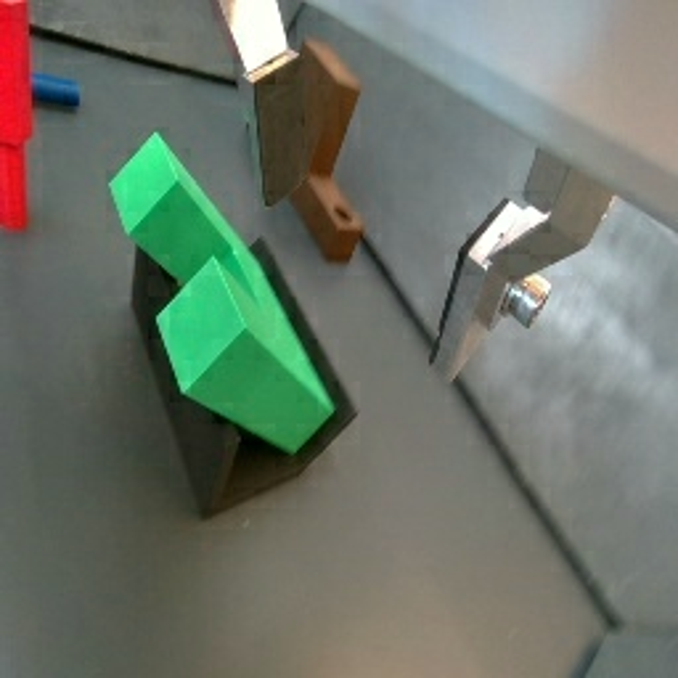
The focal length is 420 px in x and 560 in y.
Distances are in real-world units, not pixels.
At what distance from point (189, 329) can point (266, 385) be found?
0.124 ft

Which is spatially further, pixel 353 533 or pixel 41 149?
pixel 41 149

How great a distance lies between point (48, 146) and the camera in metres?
0.303

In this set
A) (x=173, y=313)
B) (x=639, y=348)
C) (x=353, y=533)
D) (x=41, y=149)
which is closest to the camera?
(x=173, y=313)

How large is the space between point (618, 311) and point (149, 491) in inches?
13.98

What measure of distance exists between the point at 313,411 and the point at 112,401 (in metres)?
0.105

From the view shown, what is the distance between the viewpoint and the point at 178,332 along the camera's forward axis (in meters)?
0.157

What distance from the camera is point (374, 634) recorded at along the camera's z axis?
8.11 inches

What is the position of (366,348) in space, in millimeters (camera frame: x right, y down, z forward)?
(29, 4, 333)

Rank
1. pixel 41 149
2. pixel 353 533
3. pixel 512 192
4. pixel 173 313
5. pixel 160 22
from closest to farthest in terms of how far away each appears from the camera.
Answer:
pixel 173 313 < pixel 353 533 < pixel 41 149 < pixel 512 192 < pixel 160 22

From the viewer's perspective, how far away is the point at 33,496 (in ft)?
0.576

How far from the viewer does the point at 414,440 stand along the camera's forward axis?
0.296 metres

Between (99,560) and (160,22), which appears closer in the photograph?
(99,560)

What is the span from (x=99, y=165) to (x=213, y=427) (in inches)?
8.96

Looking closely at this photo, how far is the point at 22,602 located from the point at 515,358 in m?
0.335

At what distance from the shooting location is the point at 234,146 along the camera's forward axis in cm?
42.4

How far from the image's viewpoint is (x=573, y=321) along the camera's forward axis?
0.340 m

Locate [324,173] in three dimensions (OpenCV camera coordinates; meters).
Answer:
(-0.006, -0.121, 0.398)

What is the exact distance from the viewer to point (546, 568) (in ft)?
0.926

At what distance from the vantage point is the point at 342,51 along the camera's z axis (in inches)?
20.02

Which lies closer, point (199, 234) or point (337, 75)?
point (199, 234)

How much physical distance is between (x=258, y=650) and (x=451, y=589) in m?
0.119

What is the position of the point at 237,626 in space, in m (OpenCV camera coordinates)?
(-0.041, 0.094, 0.182)
